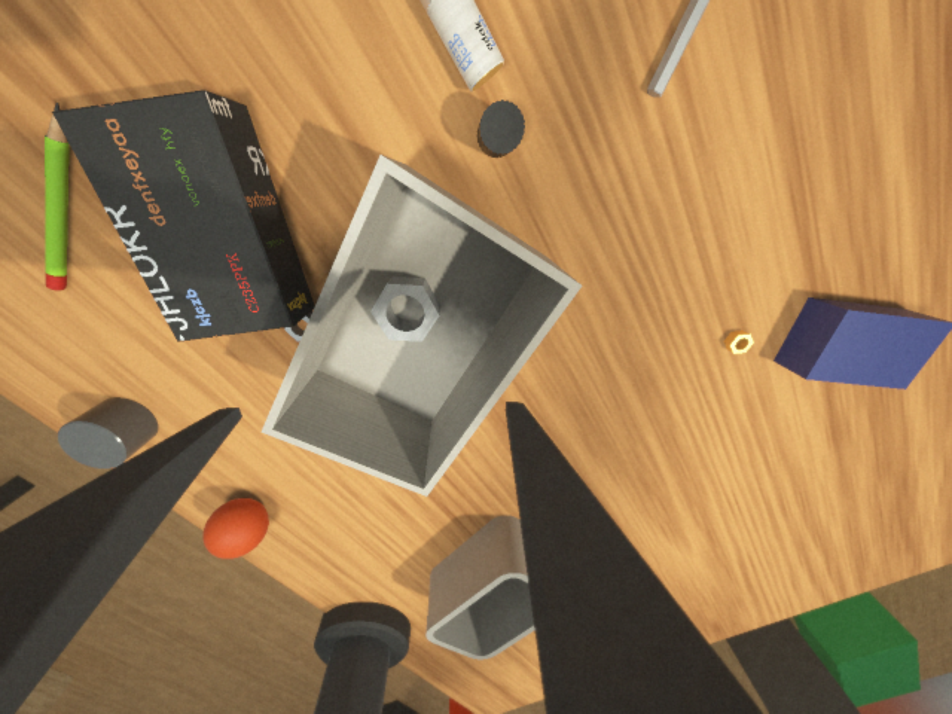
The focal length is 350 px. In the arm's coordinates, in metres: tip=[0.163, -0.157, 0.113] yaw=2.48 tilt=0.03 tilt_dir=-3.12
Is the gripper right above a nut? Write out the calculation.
Nut: pixel (399, 325)
Where the gripper would land: (411, 309)
Offset right in the image ~ -0.007 m
Offset up in the image ~ -0.006 m
Image right, in the arm's axes = (cos(yaw), sin(yaw)) = (cos(2.48), sin(2.48)) = (-0.789, 0.614)
Image up, in the arm's axes = (-sin(yaw), cos(yaw)) = (-0.614, -0.789)
Move = offset right * image right + offset up * image up = -0.007 * (-0.789, 0.614) + (-0.006) * (-0.614, -0.789) = (0.009, 0.000) m
Target = tip + move = (0.163, -0.157) + (0.009, 0.000) = (0.172, -0.157) m
Length of the move = sqrt(0.009**2 + 0.000**2) = 0.009 m
Lined up (within 0.02 m)? 0.009 < 0.02, so yes
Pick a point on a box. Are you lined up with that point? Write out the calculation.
Box: pixel (194, 210)
Where the gripper would land: (411, 309)
Offset right in the image ~ -0.086 m
Offset up in the image ~ 0.057 m
Image right, in the arm's axes = (cos(yaw), sin(yaw)) = (cos(2.48), sin(2.48)) = (-0.789, 0.614)
Image up, in the arm's axes = (-sin(yaw), cos(yaw)) = (-0.614, -0.789)
Move = offset right * image right + offset up * image up = -0.086 * (-0.789, 0.614) + 0.057 * (-0.614, -0.789) = (0.033, -0.098) m
Target = tip + move = (0.163, -0.157) + (0.033, -0.098) = (0.196, -0.255) m
Length of the move = sqrt(0.033**2 + (-0.098)**2) = 0.103 m
Lined up (within 0.02 m)? 0.103 >= 0.02, so no
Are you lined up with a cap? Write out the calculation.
Cap: pixel (500, 128)
Where the gripper would land: (411, 309)
Offset right in the image ~ 0.049 m
Offset up in the image ~ 0.087 m
Image right, in the arm's axes = (cos(yaw), sin(yaw)) = (cos(2.48), sin(2.48)) = (-0.789, 0.614)
Image up, in the arm's axes = (-sin(yaw), cos(yaw)) = (-0.614, -0.789)
Move = offset right * image right + offset up * image up = 0.049 * (-0.789, 0.614) + 0.087 * (-0.614, -0.789) = (-0.092, -0.039) m
Target = tip + move = (0.163, -0.157) + (-0.092, -0.039) = (0.071, -0.196) m
Length of the move = sqrt((-0.092)**2 + (-0.039)**2) = 0.100 m
Lined up (within 0.02 m)? 0.100 >= 0.02, so no
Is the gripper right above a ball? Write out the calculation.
Ball: pixel (235, 528)
Where the gripper would land: (411, 309)
Offset right in the image ~ -0.130 m
Offset up in the image ~ -0.144 m
Image right, in the arm's axes = (cos(yaw), sin(yaw)) = (cos(2.48), sin(2.48)) = (-0.789, 0.614)
Image up, in the arm's axes = (-sin(yaw), cos(yaw)) = (-0.614, -0.789)
Move = offset right * image right + offset up * image up = -0.130 * (-0.789, 0.614) + (-0.144) * (-0.614, -0.789) = (0.191, 0.034) m
Target = tip + move = (0.163, -0.157) + (0.191, 0.034) = (0.354, -0.123) m
Length of the move = sqrt(0.191**2 + 0.034**2) = 0.194 m
Lined up (within 0.02 m)? 0.194 >= 0.02, so no
